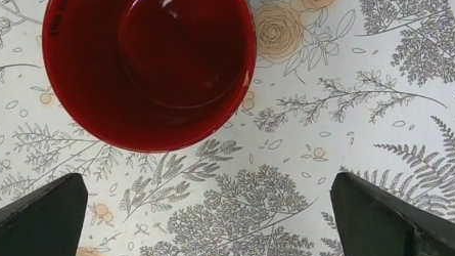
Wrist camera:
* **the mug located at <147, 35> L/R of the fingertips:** Left
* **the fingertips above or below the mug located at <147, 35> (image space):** Below
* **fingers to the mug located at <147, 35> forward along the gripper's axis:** 166 mm
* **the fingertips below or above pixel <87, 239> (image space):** Above
